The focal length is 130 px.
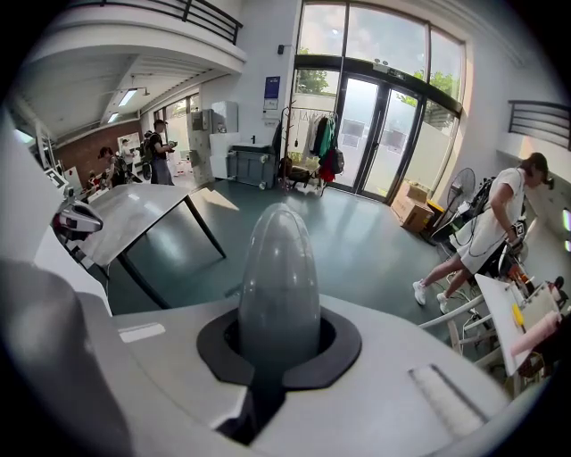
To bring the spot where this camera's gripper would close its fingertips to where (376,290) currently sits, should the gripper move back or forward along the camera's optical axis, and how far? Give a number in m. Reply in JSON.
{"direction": "forward", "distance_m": 0.926}

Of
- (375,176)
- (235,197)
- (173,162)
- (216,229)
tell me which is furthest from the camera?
(173,162)

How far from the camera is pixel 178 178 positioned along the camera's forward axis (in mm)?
3083

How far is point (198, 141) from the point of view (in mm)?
2477

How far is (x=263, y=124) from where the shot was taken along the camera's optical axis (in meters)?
2.304

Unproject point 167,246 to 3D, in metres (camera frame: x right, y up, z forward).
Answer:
(-1.279, -0.238, 1.162)

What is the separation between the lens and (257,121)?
2307mm

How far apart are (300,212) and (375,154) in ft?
6.375

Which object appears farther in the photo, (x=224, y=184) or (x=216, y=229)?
(x=224, y=184)

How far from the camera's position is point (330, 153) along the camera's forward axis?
6.986 feet

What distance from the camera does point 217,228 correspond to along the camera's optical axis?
1.501 metres

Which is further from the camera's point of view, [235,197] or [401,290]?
[235,197]

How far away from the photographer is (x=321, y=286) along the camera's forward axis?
1054mm

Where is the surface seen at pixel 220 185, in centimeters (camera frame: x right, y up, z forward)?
(-132.4, 80.0, 251.6)

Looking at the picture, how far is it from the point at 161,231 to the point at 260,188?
1757 mm

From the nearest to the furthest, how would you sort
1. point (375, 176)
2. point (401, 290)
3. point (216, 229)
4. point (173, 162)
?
point (401, 290), point (216, 229), point (375, 176), point (173, 162)

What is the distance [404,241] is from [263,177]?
2640 mm

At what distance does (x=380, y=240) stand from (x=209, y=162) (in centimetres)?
362.6

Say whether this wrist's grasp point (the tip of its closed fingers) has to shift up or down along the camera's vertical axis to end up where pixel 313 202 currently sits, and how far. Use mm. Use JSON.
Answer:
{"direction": "up", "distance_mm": 441}

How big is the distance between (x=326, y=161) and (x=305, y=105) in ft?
4.009

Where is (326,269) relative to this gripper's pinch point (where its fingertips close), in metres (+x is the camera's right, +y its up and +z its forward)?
(0.391, -0.366, 1.099)

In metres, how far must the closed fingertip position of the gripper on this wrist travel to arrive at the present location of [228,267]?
1.174

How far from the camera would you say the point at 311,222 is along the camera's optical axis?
70.11 inches

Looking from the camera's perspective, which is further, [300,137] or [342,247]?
[300,137]

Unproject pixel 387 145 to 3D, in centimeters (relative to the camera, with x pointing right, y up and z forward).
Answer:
(193.7, 152.2, 198.7)

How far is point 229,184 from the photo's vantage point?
101.85 inches

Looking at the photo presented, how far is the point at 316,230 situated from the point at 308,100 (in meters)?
2.482
